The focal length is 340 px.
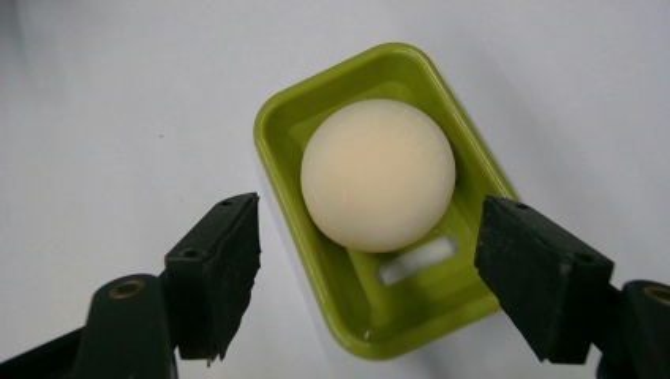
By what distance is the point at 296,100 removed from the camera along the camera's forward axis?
6.54 inches

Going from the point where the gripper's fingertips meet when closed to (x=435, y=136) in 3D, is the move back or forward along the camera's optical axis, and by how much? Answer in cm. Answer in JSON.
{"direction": "forward", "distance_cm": 2.8}

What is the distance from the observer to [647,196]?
162 mm

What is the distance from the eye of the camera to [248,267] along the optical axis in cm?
8.4

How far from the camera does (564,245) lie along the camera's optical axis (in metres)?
0.070

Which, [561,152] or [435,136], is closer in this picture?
[435,136]

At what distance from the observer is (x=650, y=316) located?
56mm

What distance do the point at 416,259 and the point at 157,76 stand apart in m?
0.202

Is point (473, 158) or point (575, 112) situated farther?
point (575, 112)

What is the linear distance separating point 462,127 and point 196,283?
0.124m

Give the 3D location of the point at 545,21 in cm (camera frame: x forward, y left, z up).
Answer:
(19.3, -12.0, 9.5)

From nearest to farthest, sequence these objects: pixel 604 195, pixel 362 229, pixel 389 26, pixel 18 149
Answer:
pixel 362 229 < pixel 604 195 < pixel 389 26 < pixel 18 149

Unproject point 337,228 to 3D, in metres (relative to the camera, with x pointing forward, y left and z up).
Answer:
(0.141, -0.001, -0.016)

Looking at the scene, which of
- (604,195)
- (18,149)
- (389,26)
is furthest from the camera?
(18,149)

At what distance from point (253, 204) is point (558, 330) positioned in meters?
0.073

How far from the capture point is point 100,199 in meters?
0.211

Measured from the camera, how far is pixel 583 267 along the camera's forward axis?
0.211ft

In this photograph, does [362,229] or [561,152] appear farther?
[561,152]

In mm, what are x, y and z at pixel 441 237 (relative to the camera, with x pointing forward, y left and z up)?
(166, -52, -23)

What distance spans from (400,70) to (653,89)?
13.1 cm

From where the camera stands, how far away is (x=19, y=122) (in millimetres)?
238

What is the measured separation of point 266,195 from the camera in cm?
19.4

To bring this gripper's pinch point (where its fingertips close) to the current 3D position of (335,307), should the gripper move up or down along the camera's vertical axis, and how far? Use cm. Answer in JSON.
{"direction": "down", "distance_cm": 4.1}

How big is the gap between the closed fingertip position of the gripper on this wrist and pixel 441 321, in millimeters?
59

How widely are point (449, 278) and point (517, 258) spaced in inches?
3.04

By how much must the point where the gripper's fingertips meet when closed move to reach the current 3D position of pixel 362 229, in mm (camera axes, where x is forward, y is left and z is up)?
(25, -2, -10)

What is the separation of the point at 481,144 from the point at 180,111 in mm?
178
